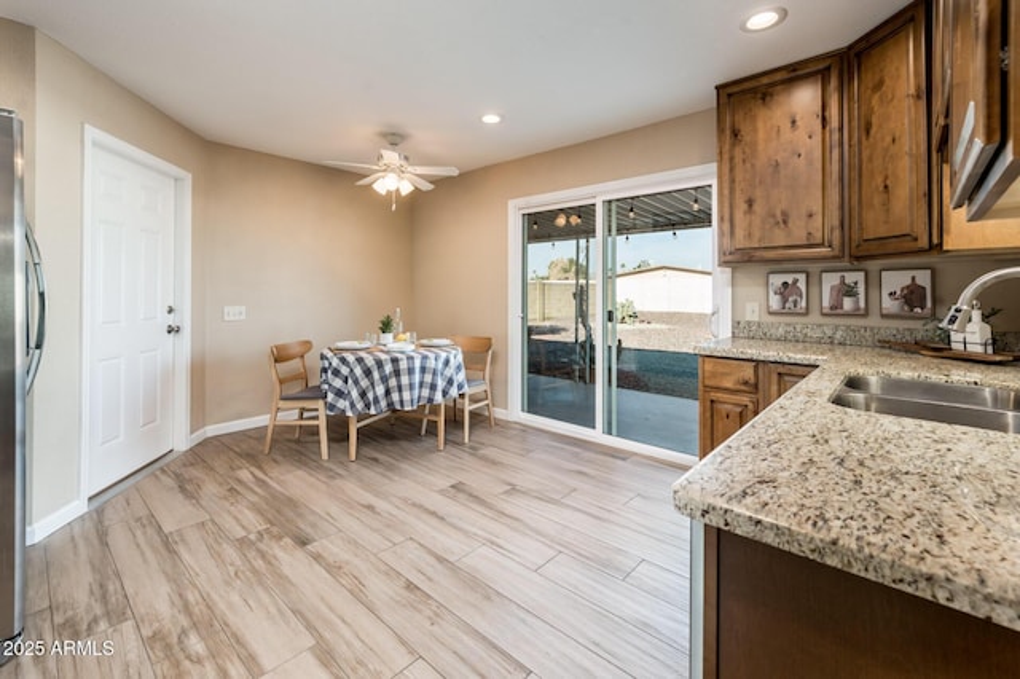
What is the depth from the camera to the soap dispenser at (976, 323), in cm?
196.3
